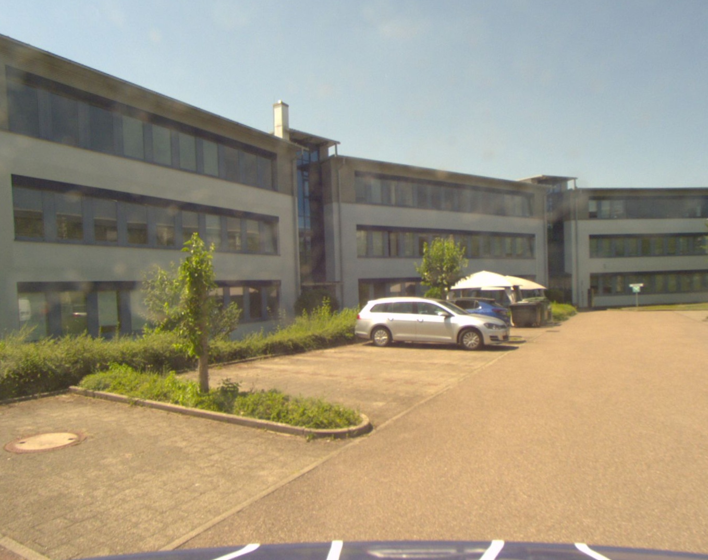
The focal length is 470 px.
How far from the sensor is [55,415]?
6.53 m

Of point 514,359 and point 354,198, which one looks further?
point 354,198

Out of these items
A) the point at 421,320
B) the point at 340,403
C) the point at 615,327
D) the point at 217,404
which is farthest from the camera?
the point at 615,327

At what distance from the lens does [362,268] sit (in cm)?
2854

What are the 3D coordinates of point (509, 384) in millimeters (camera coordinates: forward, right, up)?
(8740, 2844, -1923)

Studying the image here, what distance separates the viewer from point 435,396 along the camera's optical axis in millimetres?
7944

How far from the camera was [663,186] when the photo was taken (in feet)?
135

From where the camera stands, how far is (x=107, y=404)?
22.2 ft

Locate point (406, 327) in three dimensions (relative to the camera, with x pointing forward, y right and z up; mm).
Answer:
(13774, 1500, -1392)

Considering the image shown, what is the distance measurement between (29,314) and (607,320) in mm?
25153

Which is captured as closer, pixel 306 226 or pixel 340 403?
pixel 340 403

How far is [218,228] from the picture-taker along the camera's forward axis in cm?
2102

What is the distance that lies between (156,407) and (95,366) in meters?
2.13

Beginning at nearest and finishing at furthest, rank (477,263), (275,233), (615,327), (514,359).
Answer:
(514,359) → (615,327) → (275,233) → (477,263)

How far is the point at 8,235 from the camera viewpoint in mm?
13660

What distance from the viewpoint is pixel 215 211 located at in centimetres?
2048

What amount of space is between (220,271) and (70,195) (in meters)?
6.71

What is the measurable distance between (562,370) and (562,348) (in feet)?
13.2

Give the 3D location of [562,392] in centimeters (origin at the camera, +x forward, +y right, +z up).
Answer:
(789, 344, -187)

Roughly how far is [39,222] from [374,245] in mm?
18337

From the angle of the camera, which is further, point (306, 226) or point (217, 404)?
point (306, 226)

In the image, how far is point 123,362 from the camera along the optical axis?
331 inches

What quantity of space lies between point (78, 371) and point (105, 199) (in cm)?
1047
